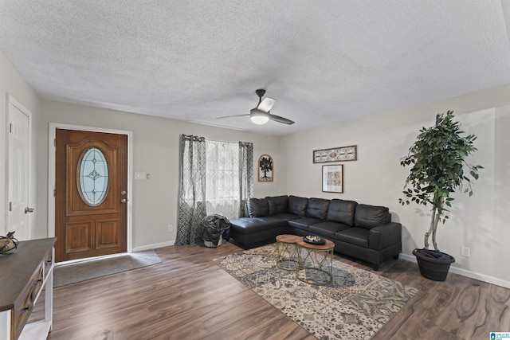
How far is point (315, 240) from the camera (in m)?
2.920
